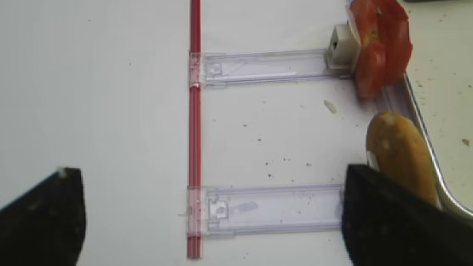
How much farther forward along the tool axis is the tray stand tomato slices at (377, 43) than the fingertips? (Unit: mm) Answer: 210 millimetres
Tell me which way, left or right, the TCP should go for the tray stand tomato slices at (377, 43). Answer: Right
